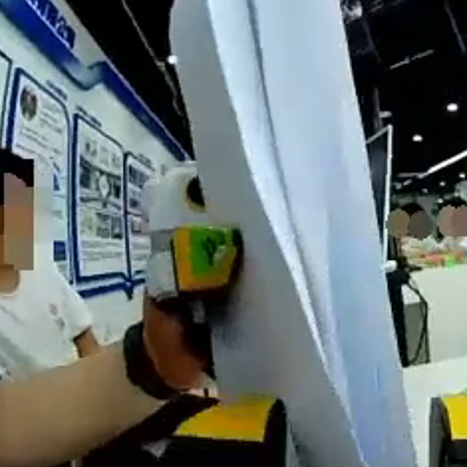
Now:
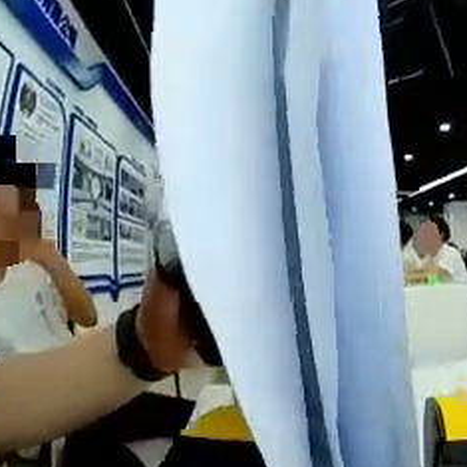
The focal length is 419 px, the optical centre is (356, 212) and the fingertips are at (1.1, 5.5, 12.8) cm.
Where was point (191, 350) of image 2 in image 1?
[200, 371]
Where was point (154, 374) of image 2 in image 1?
[167, 393]
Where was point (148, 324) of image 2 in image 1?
[154, 343]
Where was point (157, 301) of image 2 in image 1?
[159, 322]
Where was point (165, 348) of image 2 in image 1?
[175, 368]
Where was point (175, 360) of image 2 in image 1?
[187, 380]
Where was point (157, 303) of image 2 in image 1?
[160, 324]
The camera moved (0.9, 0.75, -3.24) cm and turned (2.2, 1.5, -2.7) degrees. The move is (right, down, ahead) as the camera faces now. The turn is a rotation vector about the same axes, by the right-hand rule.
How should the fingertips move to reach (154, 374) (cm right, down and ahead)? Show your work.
Match in image 1: (167, 393)
Lens distortion: significant, but it mostly cancels in the depth
Corrected for the turn = (167, 393) rotated by (-2.2, -1.5, 2.7) degrees = (141, 405)
Parallax in y = 405 - 374 = 31 px
Pixels from centre = 405 - 212 = 193 px
Depth = (focal length · move down - pixels from centre · move ahead) / parallax = (419 · 0.75 - 193 · (-3.24)) / 31 = (314.25 - (-625.32)) / 31 = 939.57 / 31 = 30.3 cm
Right of the camera ≈ -17.0 cm
Down from the camera ≈ 13.7 cm
Offset = (right, down, depth) - fingertips = (-17.0, 13.7, 30.3) - (1.1, 5.5, 12.8) = (-18.1, 8.2, 17.5) cm
Between the fingers? no
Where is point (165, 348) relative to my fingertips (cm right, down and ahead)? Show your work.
Match in image 1: (175, 368)
Lens distortion: significant, but it mostly cancels in the depth
Corrected for the turn = (175, 368) rotated by (-2.2, -1.5, 2.7) degrees = (151, 379)
Parallax in y = 379 - 348 = 31 px
Pixels from centre = 379 - 212 = 167 px
Depth = (focal length · move down - pixels from centre · move ahead) / parallax = (419 · 0.75 - 167 · (-3.24)) / 31 = (314.25 - (-541.08)) / 31 = 855.33 / 31 = 27.6 cm
Right of the camera ≈ -14.1 cm
Down from the camera ≈ 10.1 cm
Offset = (right, down, depth) - fingertips = (-14.1, 10.1, 27.6) - (1.1, 5.5, 12.8) = (-15.2, 4.6, 14.8) cm
Between the fingers? no
